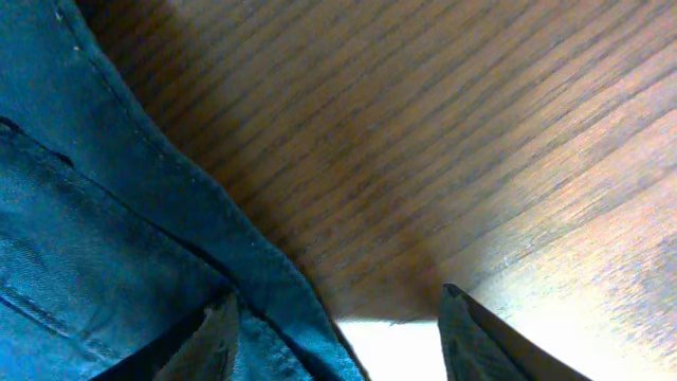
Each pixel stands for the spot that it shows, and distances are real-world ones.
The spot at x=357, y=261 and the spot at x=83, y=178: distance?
Around 7.3 centimeters.
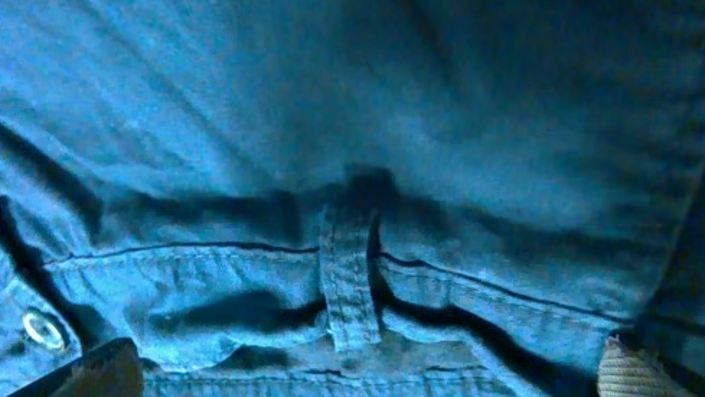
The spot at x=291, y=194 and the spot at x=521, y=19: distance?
Around 6.2 centimeters.
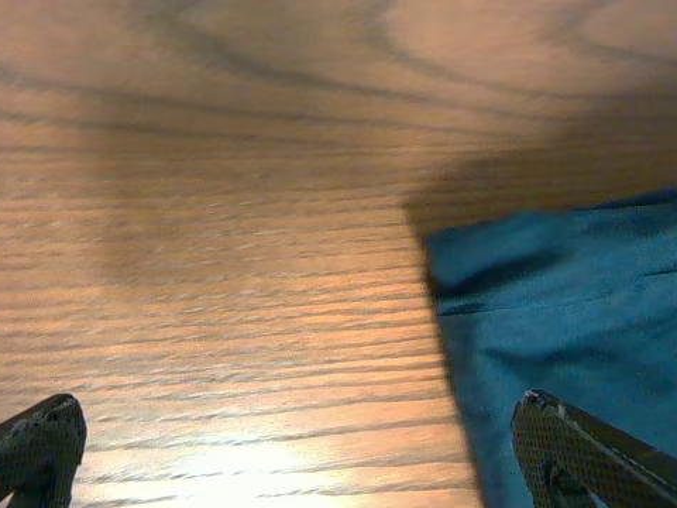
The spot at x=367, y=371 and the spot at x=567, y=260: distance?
Around 10.1 centimeters.
